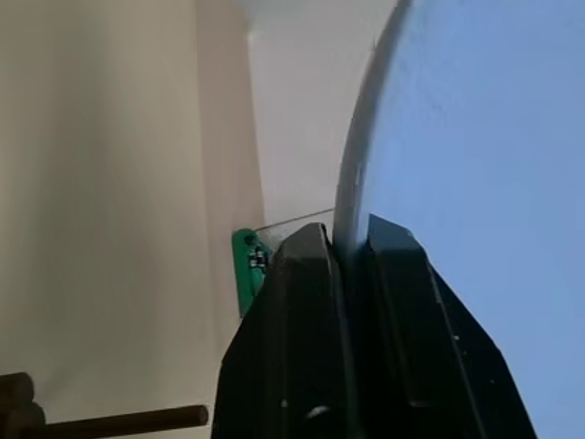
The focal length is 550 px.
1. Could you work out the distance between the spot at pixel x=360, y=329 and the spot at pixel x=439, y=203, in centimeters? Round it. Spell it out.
five centimetres
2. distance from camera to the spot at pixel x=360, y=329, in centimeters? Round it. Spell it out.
eight centimetres
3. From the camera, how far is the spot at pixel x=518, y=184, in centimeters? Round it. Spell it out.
thirteen centimetres
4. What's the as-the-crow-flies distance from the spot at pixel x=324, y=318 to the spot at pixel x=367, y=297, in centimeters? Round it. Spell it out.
one centimetre
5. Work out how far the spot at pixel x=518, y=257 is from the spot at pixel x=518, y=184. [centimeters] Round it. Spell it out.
two centimetres
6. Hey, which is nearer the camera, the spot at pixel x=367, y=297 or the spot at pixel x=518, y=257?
the spot at pixel x=367, y=297
